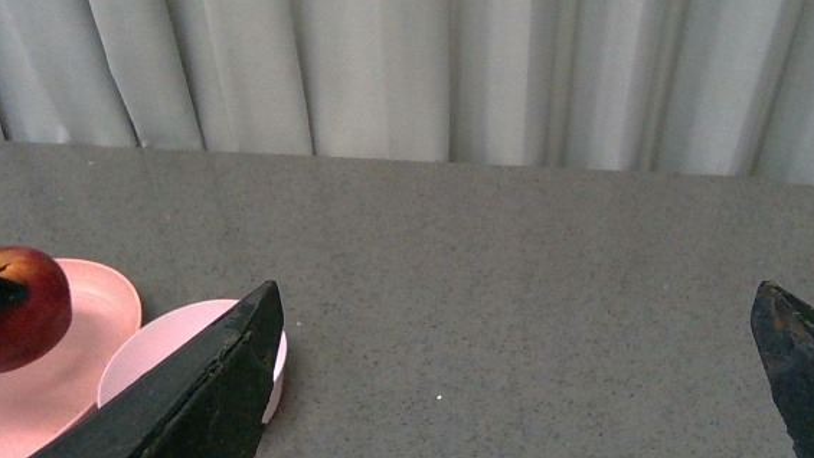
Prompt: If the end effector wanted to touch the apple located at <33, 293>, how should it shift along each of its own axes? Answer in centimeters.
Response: In the tool frame, the offset from the fingertips to the apple located at <33, 293> is 29.4 centimeters to the left, 19.5 centimeters down and 21.1 centimeters forward.

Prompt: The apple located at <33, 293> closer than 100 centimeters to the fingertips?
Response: yes

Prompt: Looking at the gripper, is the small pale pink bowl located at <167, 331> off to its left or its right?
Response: left

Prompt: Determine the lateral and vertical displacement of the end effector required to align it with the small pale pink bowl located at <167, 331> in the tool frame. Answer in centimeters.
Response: It's 22.6 centimeters to the left and 25.0 centimeters down in the gripper's frame.

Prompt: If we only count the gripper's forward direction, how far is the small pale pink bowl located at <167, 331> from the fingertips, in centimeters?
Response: 22.9 centimeters from the fingertips.

